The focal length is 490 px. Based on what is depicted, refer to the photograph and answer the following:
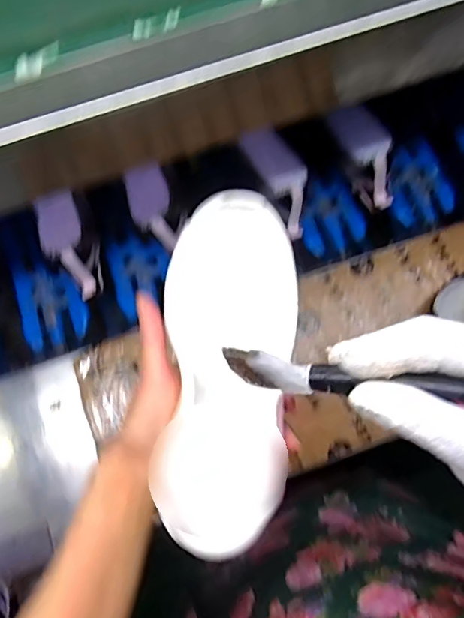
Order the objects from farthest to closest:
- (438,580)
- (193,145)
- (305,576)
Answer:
(193,145), (305,576), (438,580)

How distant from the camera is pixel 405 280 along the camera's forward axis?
0.648 m

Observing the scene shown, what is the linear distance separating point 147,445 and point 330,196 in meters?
0.504

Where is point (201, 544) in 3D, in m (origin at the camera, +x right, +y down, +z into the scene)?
(-0.019, 0.150, 0.309)

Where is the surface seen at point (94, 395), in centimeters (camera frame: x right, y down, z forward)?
(-17.3, 10.9, 61.1)

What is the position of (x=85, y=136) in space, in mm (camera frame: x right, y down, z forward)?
(-206, -241, 679)

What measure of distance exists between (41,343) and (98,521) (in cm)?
40.8

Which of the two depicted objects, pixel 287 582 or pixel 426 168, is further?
pixel 426 168

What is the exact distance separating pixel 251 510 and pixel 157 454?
71 millimetres

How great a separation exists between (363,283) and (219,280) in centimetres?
38.0

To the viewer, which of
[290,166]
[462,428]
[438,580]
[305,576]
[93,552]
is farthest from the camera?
[290,166]

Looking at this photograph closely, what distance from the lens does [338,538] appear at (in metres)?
0.490

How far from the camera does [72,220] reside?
617mm

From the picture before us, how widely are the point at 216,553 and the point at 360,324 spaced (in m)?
0.396

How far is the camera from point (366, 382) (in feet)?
0.827

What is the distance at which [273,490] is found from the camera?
31.6cm

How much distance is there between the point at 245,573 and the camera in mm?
500

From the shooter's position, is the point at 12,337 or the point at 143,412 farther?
the point at 12,337

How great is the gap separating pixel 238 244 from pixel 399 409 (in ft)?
0.460

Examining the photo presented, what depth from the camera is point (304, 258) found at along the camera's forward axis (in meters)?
0.694

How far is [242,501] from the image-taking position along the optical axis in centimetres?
31.5

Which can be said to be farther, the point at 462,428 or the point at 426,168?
the point at 426,168

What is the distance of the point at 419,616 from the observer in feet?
1.087
